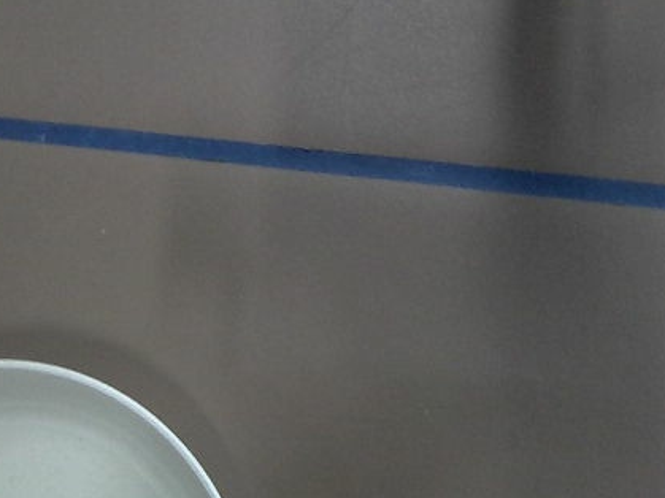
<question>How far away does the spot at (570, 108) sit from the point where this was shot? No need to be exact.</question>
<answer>316 mm</answer>
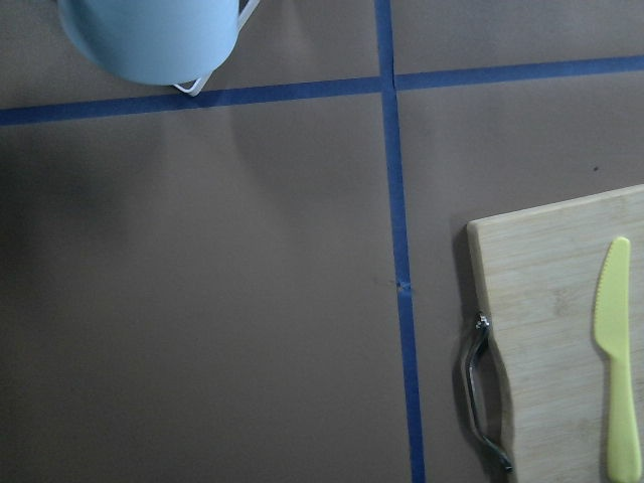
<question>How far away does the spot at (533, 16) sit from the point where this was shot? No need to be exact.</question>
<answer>298 mm</answer>
